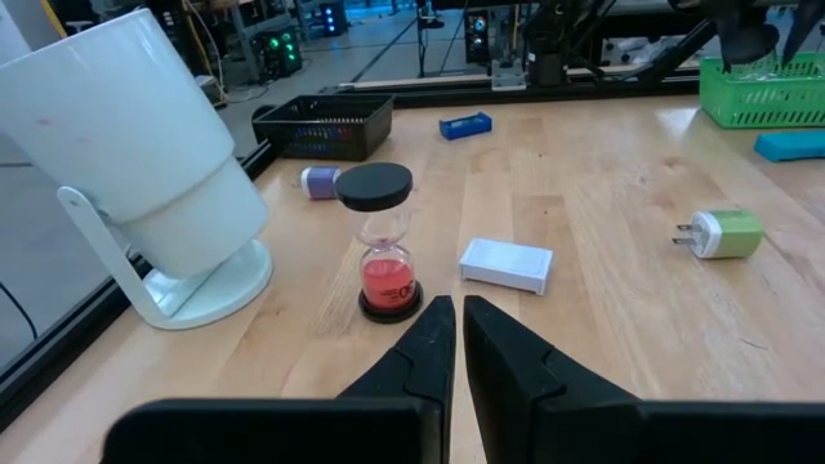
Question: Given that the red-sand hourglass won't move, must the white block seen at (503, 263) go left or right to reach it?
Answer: left

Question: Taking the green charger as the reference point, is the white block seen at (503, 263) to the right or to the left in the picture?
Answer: left

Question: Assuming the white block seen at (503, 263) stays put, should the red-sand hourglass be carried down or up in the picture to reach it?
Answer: down

